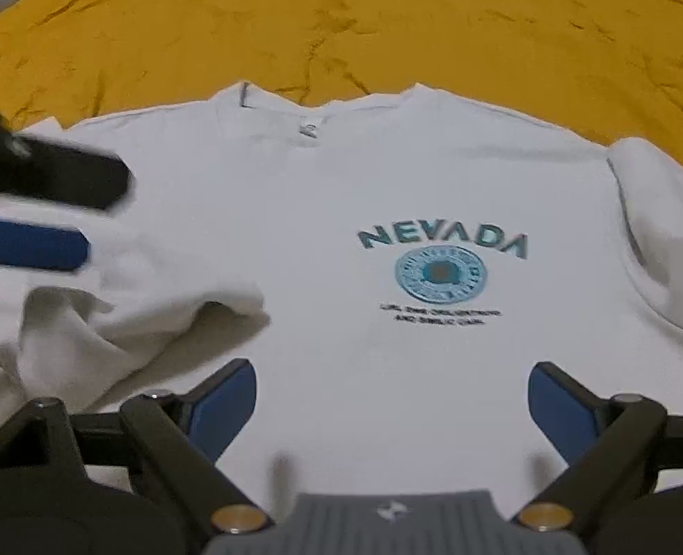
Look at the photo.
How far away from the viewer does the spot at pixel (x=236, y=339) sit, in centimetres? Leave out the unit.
24.2
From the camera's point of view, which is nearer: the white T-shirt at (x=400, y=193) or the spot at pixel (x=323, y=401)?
spot at pixel (x=323, y=401)
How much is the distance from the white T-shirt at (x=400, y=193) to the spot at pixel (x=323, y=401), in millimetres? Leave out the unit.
159
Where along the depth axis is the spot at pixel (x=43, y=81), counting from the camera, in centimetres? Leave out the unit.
54.0
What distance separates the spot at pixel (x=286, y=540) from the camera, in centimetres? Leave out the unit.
5.6
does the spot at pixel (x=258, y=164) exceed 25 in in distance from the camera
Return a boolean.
false
